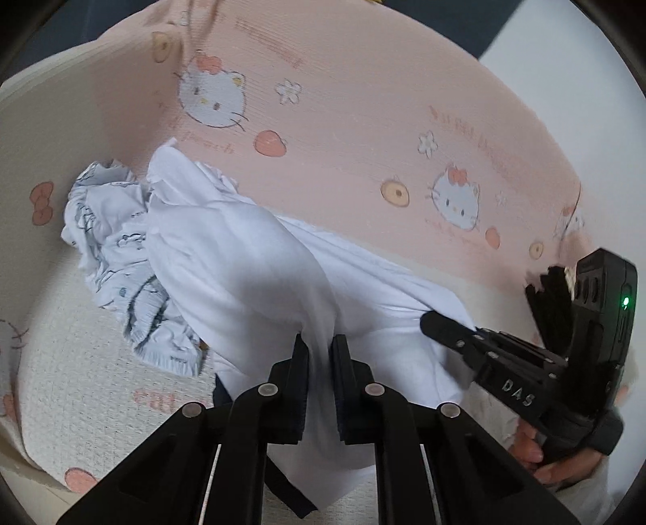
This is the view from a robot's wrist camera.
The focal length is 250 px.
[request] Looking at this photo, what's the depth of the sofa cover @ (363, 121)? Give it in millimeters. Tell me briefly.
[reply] The sofa cover @ (363, 121) appears at a camera distance of 431mm.
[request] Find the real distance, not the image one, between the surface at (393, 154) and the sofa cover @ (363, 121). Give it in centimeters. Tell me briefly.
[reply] The surface at (393, 154) and the sofa cover @ (363, 121) are 9.5cm apart.
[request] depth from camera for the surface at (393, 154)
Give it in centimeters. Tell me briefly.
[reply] The estimated depth of the surface at (393, 154) from the camera is 46.9cm.
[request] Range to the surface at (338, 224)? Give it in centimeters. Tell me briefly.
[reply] The surface at (338, 224) sits 36.0cm from the camera.
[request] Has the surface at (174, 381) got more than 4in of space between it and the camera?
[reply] yes
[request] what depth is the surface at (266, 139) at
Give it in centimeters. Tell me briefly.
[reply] The estimated depth of the surface at (266, 139) from the camera is 42.3cm.
